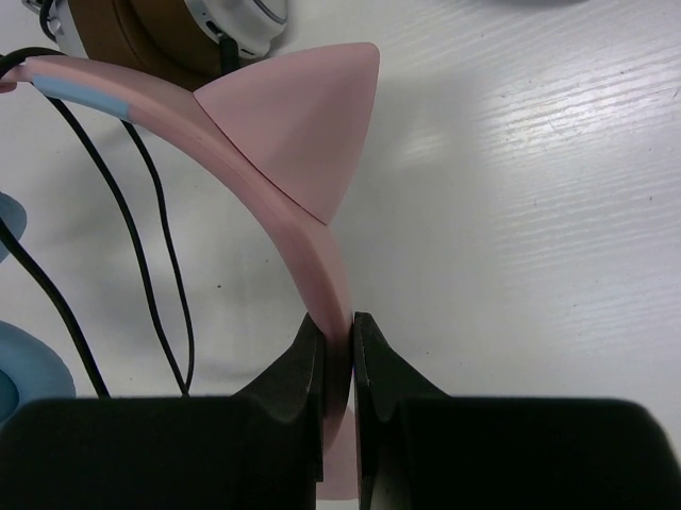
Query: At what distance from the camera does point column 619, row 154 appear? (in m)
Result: 0.195
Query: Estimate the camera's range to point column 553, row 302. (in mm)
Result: 222
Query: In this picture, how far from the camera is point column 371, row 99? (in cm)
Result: 12.1
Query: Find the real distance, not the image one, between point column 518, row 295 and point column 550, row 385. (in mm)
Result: 57
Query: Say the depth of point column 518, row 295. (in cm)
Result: 22.5
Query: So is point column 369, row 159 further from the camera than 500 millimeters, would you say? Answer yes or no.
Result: no
